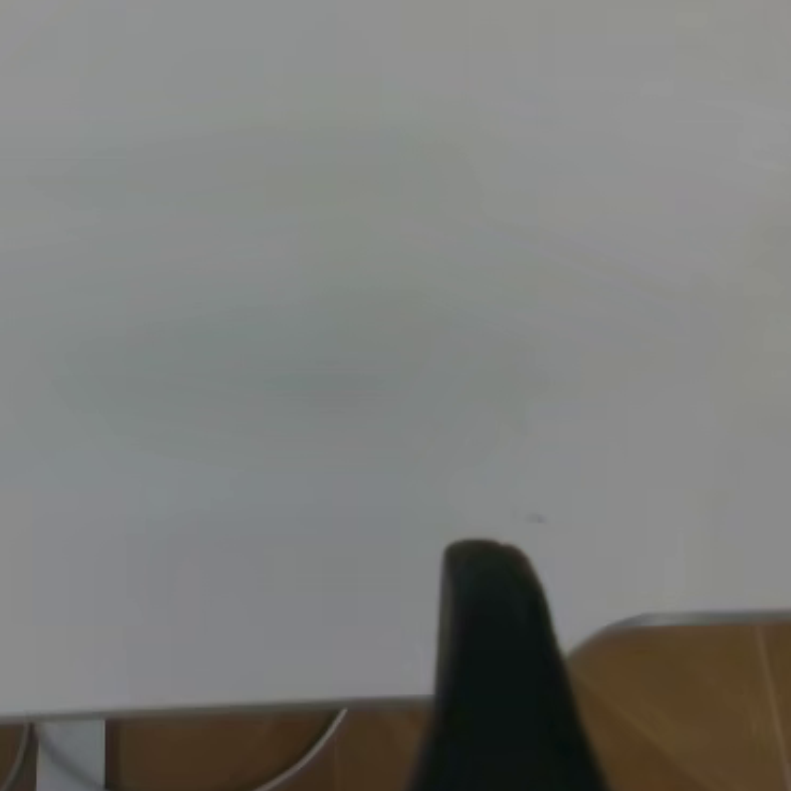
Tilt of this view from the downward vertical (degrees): 22°
